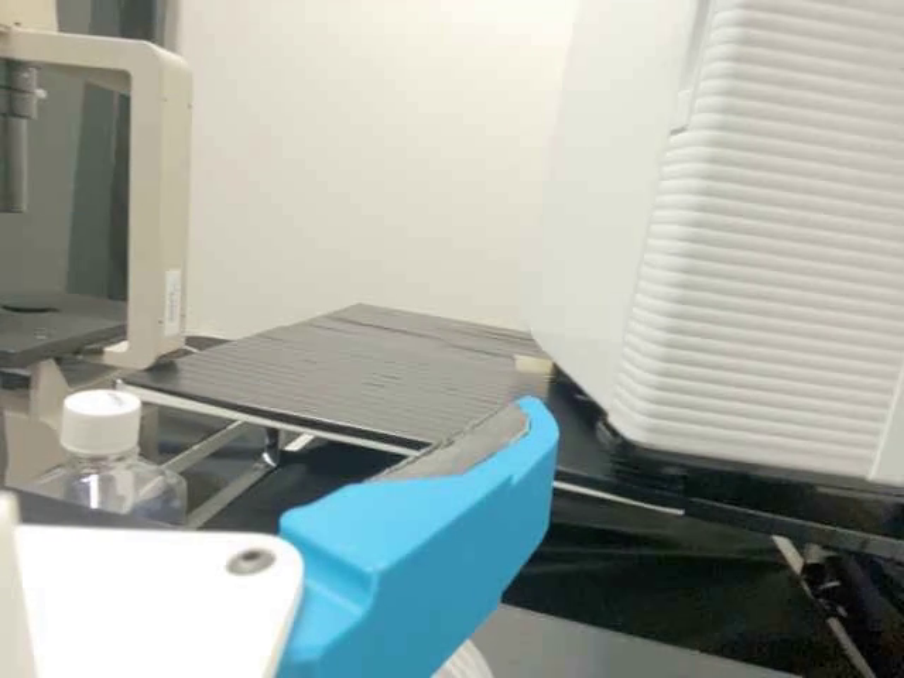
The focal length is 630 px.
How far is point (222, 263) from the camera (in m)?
1.214
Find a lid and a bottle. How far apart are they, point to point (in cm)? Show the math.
Lid: at (102, 420), depth: about 36.5 cm
Bottle: at (105, 476), depth: about 36.9 cm
Difference across the image: about 3.3 cm
Depth difference = 36.9 - 36.5 = 0.4 cm
Total distance = sqrt(difference across the image^2 + depth difference^2) = sqrt(3.3^2 + 0.4^2) = 3.3 cm
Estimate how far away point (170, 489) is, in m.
0.394
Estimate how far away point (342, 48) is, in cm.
110.3
